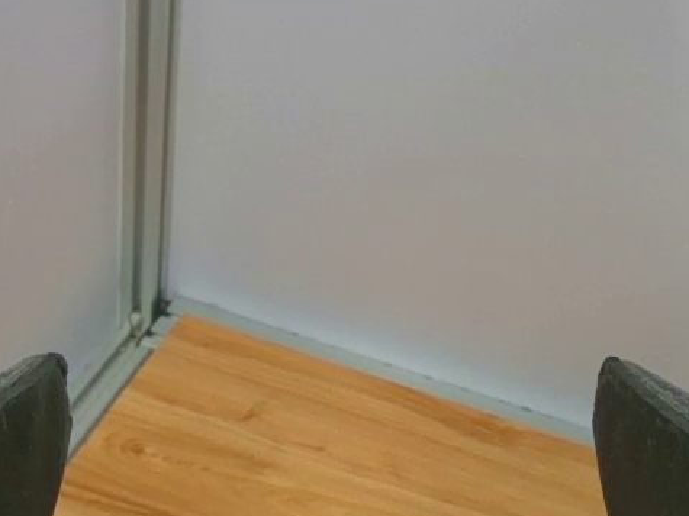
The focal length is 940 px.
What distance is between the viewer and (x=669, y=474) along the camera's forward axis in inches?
4.53

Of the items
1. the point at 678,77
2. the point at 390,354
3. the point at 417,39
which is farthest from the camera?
the point at 390,354

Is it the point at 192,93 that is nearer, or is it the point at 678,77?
the point at 678,77

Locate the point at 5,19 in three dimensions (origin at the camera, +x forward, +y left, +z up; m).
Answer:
(0.541, 0.196, 0.137)

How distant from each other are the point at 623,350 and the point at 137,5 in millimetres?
442

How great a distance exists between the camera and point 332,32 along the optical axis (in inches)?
26.19

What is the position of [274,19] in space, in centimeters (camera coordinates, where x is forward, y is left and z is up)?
(67.3, 5.0, 17.0)

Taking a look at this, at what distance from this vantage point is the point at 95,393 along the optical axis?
2.439 feet

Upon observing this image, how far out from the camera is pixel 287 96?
0.701 m

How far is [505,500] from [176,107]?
0.387 metres

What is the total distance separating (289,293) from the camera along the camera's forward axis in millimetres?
792

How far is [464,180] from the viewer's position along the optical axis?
69.0 cm

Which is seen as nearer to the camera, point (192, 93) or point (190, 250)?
point (192, 93)

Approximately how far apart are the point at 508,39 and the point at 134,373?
15.15 inches

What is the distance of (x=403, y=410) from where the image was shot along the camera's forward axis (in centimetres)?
73.9

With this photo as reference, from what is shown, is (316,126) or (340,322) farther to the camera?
(340,322)

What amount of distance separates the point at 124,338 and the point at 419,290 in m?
0.255

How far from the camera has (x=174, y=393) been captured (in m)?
0.717

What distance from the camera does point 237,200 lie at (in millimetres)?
760

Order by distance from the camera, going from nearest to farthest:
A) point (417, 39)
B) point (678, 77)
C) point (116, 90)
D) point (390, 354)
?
point (678, 77) < point (417, 39) < point (116, 90) < point (390, 354)

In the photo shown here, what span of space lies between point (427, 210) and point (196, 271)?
0.718ft

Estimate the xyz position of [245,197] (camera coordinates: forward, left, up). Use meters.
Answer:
(0.758, 0.080, 0.048)

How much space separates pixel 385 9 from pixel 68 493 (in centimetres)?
39.1
